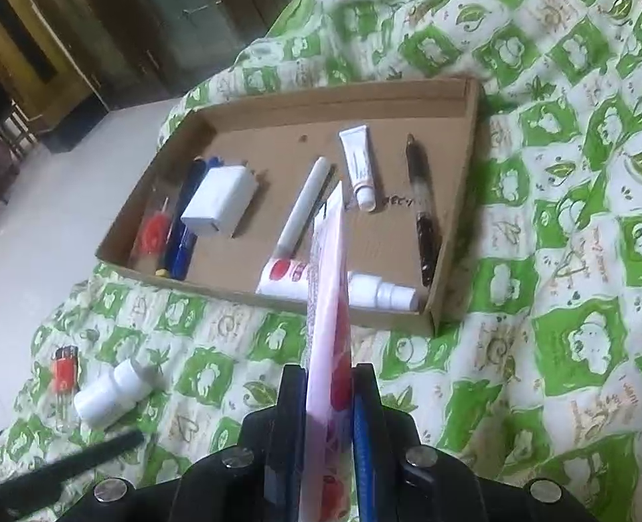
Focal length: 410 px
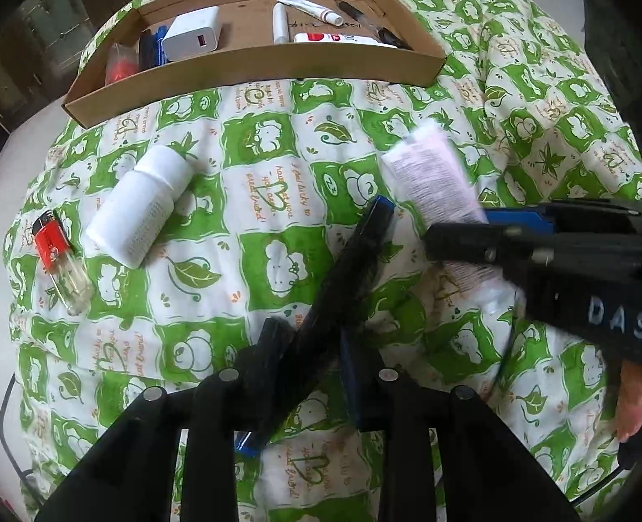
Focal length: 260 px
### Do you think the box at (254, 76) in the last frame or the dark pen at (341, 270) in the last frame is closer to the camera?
dark pen

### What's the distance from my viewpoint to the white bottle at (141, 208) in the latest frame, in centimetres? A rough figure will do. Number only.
9

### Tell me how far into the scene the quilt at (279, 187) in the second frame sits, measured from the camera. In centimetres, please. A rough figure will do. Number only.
13

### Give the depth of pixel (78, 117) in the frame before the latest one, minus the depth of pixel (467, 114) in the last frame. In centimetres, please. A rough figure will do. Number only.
208

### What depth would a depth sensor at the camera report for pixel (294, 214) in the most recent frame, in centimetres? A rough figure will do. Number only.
12

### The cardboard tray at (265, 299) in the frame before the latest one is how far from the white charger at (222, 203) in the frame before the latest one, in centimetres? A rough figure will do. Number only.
11

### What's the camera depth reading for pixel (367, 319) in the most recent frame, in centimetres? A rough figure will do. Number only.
11

